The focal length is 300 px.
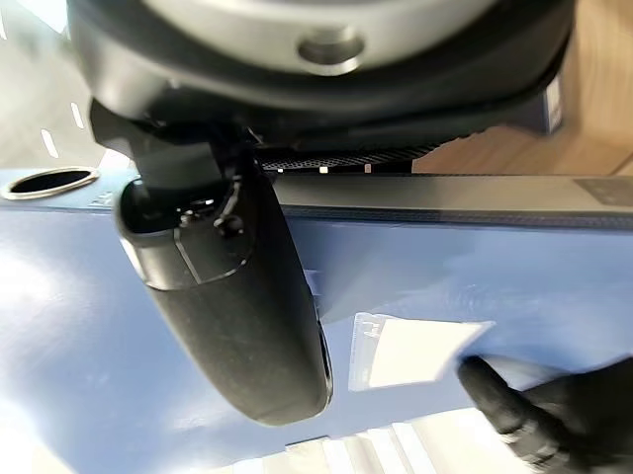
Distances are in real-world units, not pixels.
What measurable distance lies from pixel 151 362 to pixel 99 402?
0.173 feet

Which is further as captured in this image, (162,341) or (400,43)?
(162,341)

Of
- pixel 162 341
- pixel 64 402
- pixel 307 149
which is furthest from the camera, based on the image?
pixel 64 402

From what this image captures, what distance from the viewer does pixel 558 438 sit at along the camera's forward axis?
16.3 cm

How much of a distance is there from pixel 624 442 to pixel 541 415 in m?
0.06

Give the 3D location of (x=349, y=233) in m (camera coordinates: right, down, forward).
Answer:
(0.011, -0.004, 0.098)

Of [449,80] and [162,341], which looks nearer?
[449,80]

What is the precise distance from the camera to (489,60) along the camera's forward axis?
0.04 m

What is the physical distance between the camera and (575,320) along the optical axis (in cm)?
12.9

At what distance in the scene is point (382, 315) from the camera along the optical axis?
4.87 inches

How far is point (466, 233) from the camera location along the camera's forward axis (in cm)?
10.1

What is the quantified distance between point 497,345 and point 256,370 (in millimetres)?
120

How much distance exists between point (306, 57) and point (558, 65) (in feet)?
0.16

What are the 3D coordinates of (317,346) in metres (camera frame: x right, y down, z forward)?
(0.001, 0.026, 0.079)

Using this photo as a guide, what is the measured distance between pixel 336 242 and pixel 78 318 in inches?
4.35

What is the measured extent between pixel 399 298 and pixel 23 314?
15.4 centimetres

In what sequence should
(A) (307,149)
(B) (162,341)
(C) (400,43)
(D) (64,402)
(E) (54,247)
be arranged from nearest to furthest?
(C) (400,43) < (A) (307,149) < (E) (54,247) < (B) (162,341) < (D) (64,402)

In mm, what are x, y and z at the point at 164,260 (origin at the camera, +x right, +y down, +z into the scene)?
(-28, 2, 55)

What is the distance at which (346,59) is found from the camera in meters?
0.04

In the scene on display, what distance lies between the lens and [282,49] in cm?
4.1

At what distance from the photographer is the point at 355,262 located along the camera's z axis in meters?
0.10

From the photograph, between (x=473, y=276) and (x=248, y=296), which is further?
(x=473, y=276)

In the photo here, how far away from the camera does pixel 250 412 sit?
81 mm
